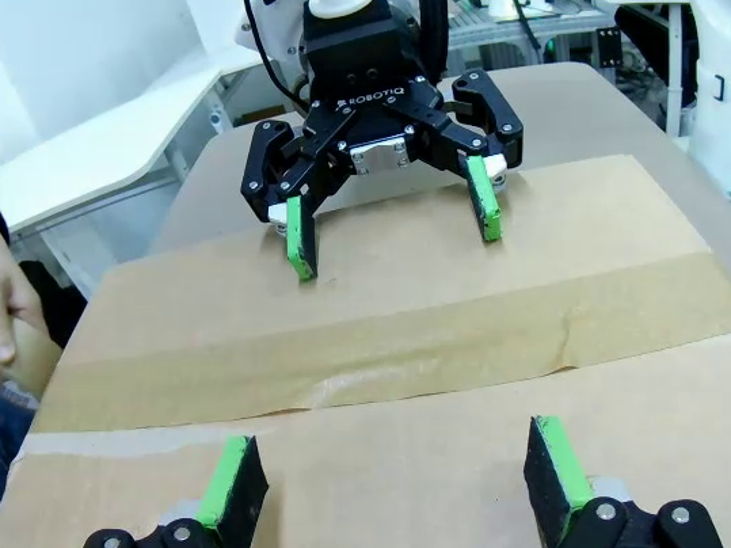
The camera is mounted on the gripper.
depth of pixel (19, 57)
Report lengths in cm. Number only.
127.0
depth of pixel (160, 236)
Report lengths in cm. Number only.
53.7
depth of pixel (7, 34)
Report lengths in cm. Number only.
119.7
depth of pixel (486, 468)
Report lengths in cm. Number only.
14.8
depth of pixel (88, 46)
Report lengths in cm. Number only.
161.4
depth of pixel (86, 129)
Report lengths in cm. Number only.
113.2
